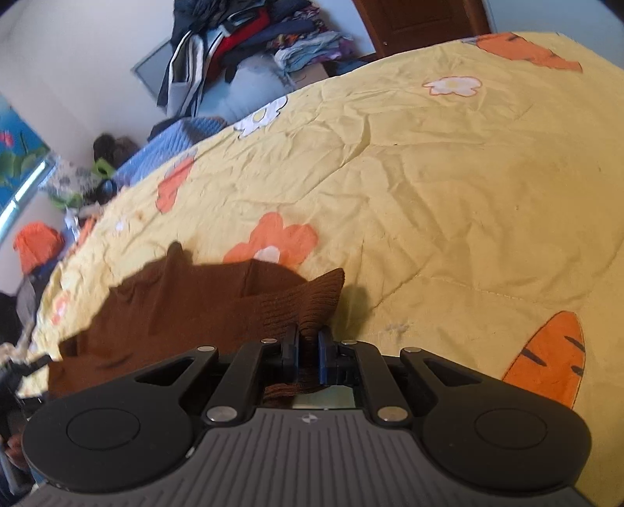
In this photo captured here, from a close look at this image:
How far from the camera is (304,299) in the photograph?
16.6 cm

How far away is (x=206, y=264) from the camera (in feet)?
0.868

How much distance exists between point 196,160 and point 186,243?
221 mm

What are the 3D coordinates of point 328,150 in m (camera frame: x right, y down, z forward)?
(0.018, -0.113, 0.277)

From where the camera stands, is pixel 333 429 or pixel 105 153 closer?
pixel 333 429

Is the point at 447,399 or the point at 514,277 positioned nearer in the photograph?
the point at 447,399

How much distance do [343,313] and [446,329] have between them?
0.205ft

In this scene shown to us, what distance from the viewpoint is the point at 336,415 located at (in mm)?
57

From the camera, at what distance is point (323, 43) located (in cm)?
139.1

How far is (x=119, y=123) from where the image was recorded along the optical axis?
2.109m

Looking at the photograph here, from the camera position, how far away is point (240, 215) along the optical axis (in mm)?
288

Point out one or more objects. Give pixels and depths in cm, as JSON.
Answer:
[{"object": "bedspread", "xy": [448, 194], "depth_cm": 18.2}]

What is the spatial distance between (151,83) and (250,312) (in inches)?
101.03

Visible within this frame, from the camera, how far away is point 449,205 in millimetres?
177

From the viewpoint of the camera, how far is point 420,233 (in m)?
0.177

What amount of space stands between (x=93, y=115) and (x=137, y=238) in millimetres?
2807

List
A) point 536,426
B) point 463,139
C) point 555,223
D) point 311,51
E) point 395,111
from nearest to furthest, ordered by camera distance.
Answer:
1. point 536,426
2. point 555,223
3. point 463,139
4. point 395,111
5. point 311,51

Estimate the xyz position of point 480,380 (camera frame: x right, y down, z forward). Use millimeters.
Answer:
(47, 32, 66)
